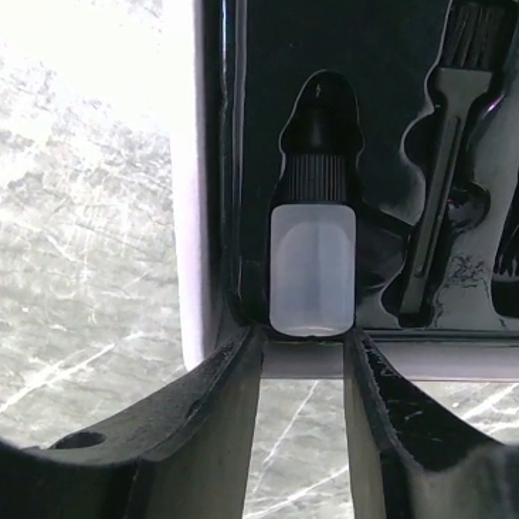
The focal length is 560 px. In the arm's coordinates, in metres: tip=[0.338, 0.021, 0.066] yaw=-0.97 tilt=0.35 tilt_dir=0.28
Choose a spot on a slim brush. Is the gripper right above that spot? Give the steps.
Slim brush: at (481, 26)
Going straight down, the gripper lands at: (300, 337)
Offset right in the image ≈ 0.045 m
Offset up in the image ≈ 0.075 m
Image right, in the arm's axes = (cos(yaw), sin(yaw)) = (cos(-0.97), sin(-0.97)) = (0.565, -0.825)
Image up, in the arm's axes = (-sin(yaw), cos(yaw)) = (0.825, 0.565)
Move = offset right × image right + offset up × image up = 0.045 × (0.565, -0.825) + 0.075 × (0.825, 0.565) = (0.087, 0.005) m
Target = tip + move = (0.338, 0.021) + (0.087, 0.005) = (0.425, 0.026) m
Distance to move = √(0.087² + 0.005²) = 0.087 m
Lined up (within 0.02 m)? 0.087 ≥ 0.02, so no
